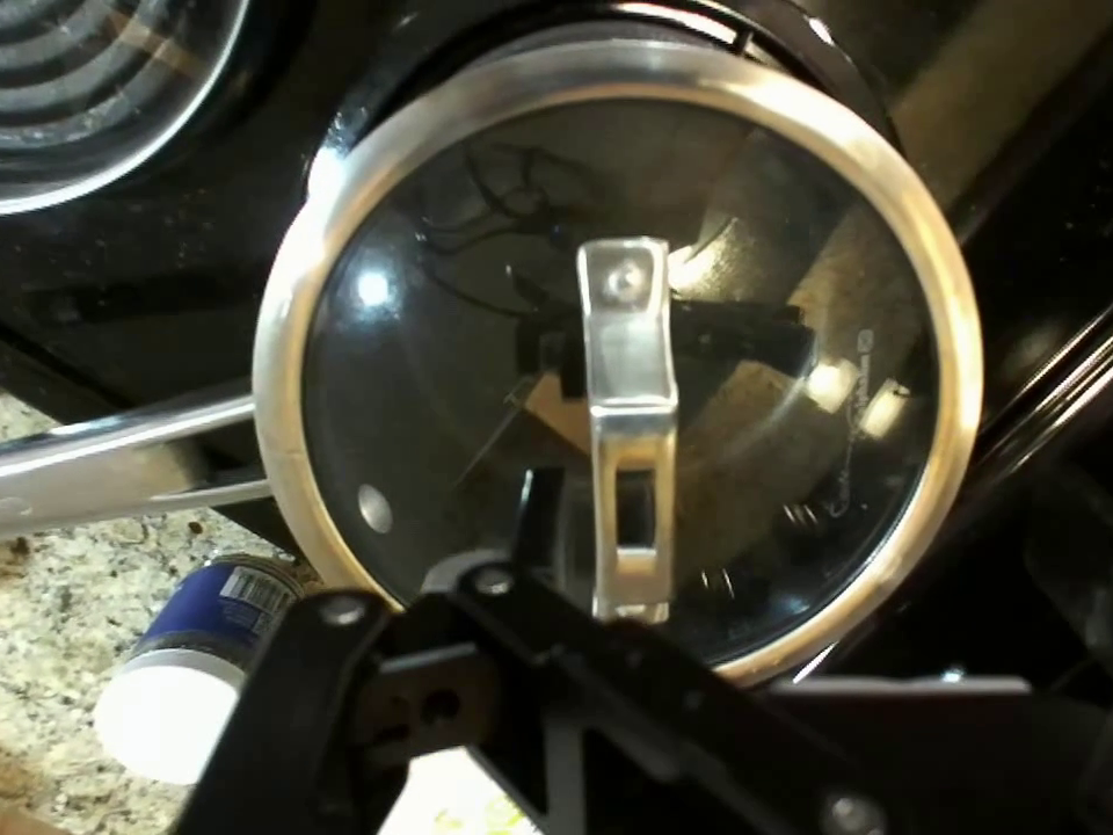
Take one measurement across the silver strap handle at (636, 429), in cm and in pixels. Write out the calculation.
True span: about 1.8 cm
Edge pixels: (590, 432), (676, 428)
Span in pixels = sqrt((676 - 590)^2 + (432 - 428)^2) = 86 px
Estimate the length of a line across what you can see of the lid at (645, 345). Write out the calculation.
True span: about 18.0 cm
Edge pixels: (277, 262), (976, 420)
Span in pixels = sqrt((976 - 277)^2 + (420 - 262)^2) = 717 px
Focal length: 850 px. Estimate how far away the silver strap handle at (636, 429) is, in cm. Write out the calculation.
Depth = focal length * true span / span in pixels = 850 * 1.8 / 86 = 17.8 cm
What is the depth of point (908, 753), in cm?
8.7
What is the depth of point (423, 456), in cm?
22.9
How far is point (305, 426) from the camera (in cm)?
21.0
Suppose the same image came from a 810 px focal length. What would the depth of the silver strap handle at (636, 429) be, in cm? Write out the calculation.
Depth = focal length * true span / span in pixels = 810 * 1.8 / 86 = 17.0 cm
